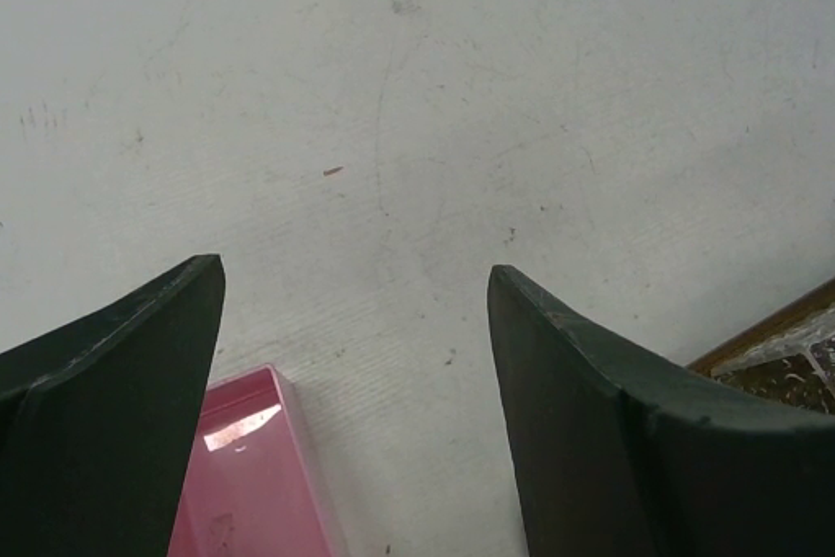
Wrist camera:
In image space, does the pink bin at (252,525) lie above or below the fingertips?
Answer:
In the frame, the pink bin at (252,525) is below the fingertips.
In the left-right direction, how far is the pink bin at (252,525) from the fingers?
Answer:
Laterally, the pink bin at (252,525) lies away from the gripper tips by 2.2 in left.
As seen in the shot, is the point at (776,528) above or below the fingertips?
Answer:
The point at (776,528) appears below the fingertips in the shot.
